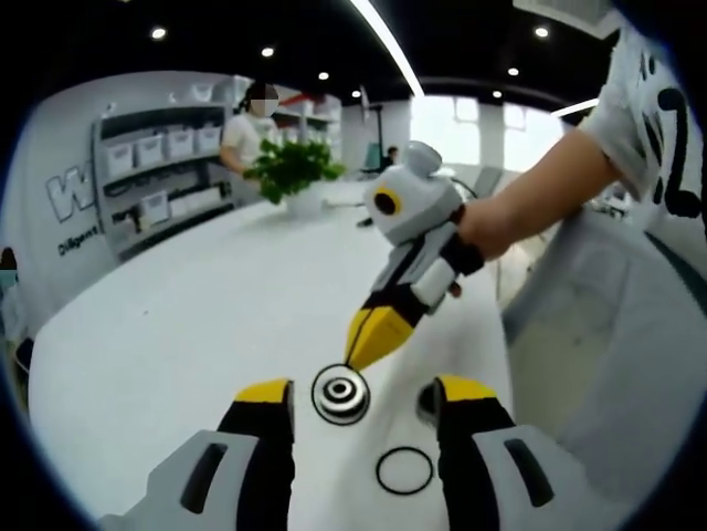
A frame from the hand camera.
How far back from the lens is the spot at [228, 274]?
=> Estimated at 44.8 cm.
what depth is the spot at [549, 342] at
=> 20.3 cm from the camera.
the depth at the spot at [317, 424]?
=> 17.4 cm from the camera.
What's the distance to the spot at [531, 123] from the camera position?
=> About 329.6 cm.
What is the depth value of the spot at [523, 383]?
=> 21.5 cm or so.
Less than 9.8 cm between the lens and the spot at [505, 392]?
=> no
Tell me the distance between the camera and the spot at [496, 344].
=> 24.4 cm.
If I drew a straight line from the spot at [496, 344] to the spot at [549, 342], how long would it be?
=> Estimated: 7.1 cm.
